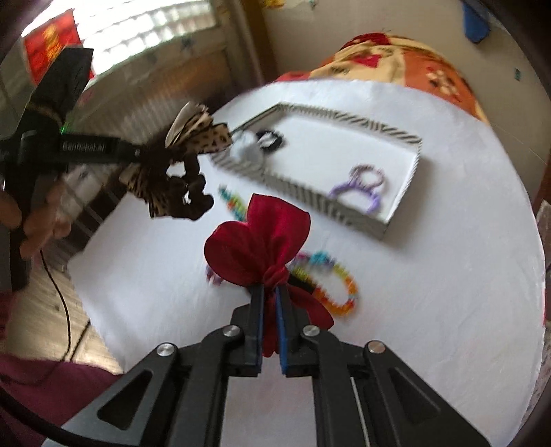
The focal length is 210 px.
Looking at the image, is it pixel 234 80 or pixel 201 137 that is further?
pixel 234 80

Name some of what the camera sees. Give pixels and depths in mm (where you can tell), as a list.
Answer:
- red bow (262, 241): 135 mm
- white table (430, 309): 163 mm
- rainbow bead bracelet (331, 279)

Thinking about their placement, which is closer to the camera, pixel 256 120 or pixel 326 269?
pixel 326 269

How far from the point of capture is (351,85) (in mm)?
391

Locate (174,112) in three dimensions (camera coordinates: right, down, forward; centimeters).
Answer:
(-29.0, -38.7, 53.7)

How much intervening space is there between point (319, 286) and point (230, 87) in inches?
31.46

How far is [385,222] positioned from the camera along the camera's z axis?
19.6cm

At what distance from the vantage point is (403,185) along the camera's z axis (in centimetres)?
26.0

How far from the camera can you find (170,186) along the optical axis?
18.8 centimetres

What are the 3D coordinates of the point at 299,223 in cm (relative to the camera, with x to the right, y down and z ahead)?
(2.3, -0.8, 14.5)

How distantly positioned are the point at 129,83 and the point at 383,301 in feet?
2.31

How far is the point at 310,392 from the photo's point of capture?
15.3 cm

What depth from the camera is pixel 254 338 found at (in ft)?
0.25

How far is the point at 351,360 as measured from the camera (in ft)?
0.21

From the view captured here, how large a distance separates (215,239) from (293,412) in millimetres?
173

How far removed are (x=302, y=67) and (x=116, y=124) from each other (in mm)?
756

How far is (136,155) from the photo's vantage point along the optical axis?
0.15 m

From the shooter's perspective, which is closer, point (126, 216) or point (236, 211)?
point (236, 211)
